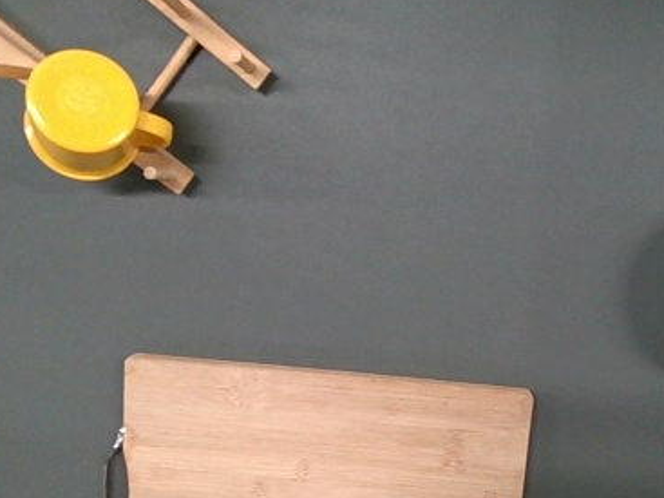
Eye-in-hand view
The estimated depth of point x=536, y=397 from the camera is 55 centimetres.
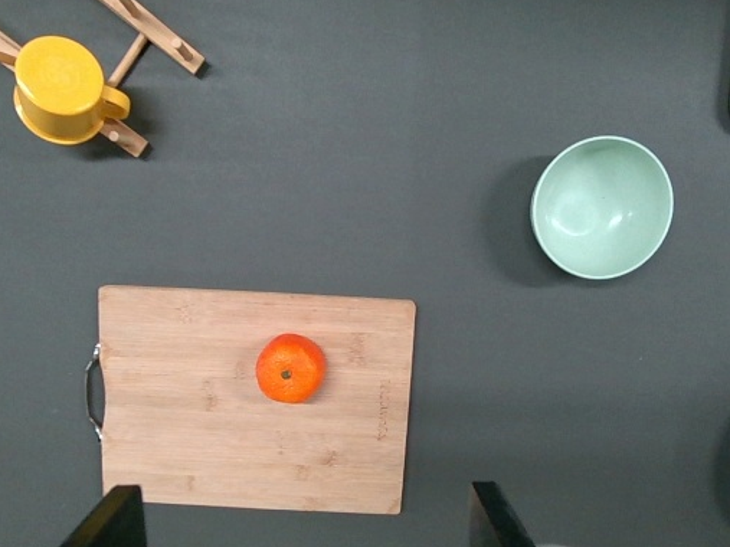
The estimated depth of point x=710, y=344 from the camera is 62 centimetres.
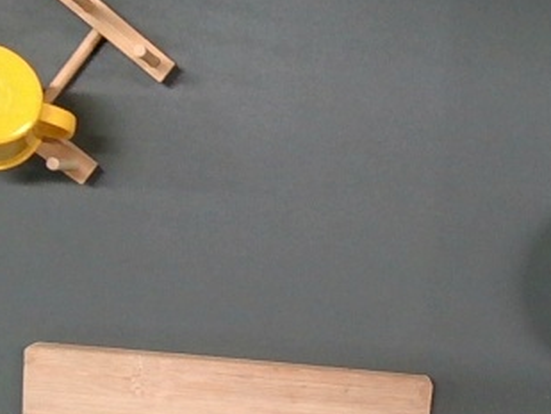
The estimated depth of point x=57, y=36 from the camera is 58 centimetres.
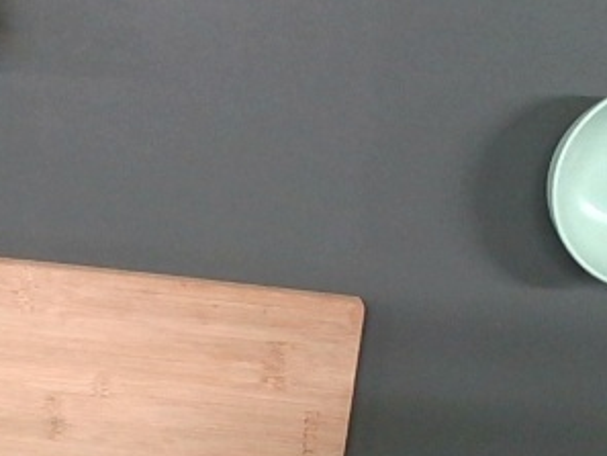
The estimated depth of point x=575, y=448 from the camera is 61 centimetres.
